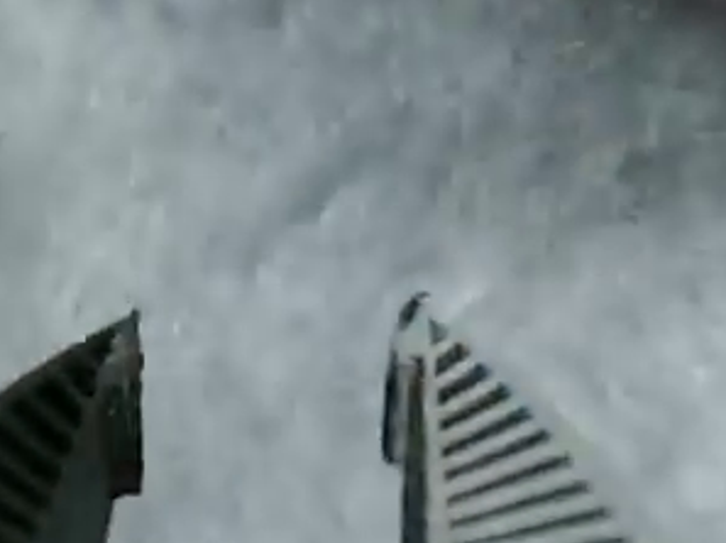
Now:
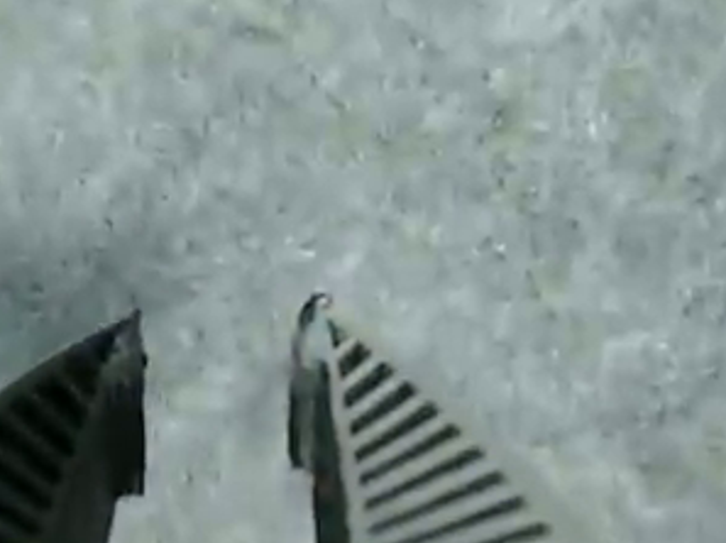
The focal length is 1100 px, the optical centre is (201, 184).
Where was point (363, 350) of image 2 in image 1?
on the gripper
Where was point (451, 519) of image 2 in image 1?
on the gripper
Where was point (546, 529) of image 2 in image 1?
on the gripper
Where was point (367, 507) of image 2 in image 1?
on the gripper
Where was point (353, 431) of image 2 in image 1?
on the gripper
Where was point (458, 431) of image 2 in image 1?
on the gripper
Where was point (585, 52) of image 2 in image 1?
out of view
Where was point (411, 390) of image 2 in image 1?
on the gripper
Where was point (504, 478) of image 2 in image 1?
on the gripper
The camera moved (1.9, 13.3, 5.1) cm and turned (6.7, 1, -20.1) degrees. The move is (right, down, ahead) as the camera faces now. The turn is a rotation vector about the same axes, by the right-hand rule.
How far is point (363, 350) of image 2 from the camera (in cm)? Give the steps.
In image 1: it moves with the camera, so can't triangulate
Depth by eye ≈ 11.9 cm
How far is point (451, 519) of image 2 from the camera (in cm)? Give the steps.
In image 1: it moves with the camera, so can't triangulate
Depth by eye ≈ 9.2 cm
